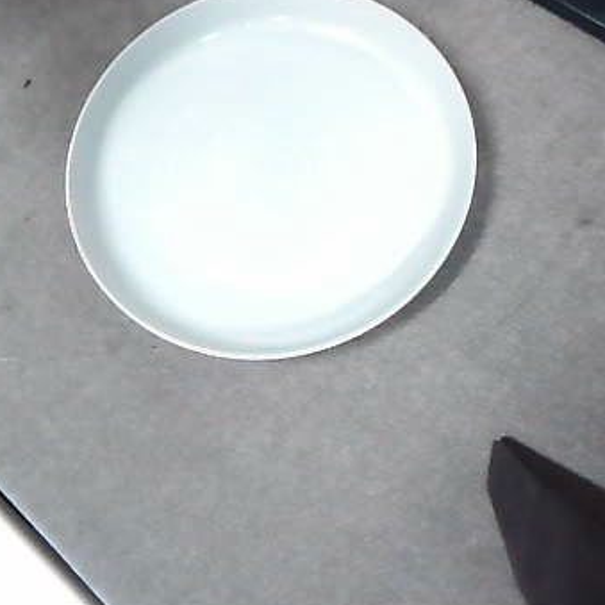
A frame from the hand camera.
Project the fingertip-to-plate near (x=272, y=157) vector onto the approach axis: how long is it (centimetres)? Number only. 26.9
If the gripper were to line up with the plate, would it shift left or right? right
